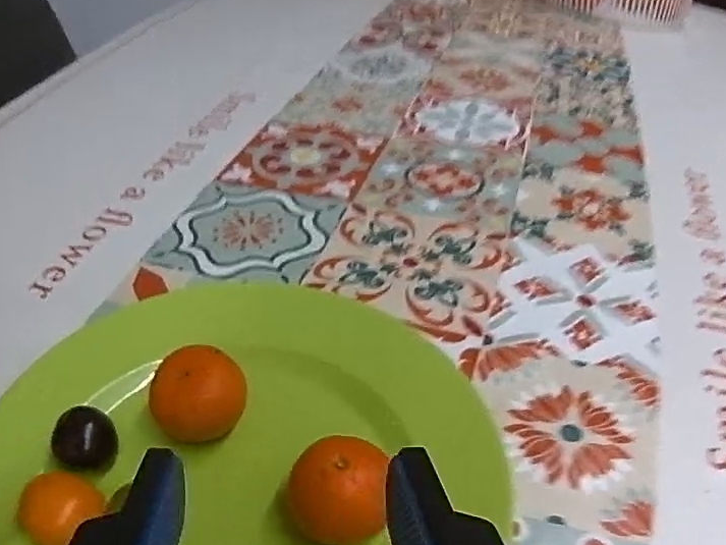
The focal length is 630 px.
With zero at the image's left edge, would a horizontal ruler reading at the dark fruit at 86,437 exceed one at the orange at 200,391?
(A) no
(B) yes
(A)
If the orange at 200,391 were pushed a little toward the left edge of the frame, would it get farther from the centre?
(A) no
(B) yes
(B)
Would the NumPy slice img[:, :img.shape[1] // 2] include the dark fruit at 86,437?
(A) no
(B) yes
(B)
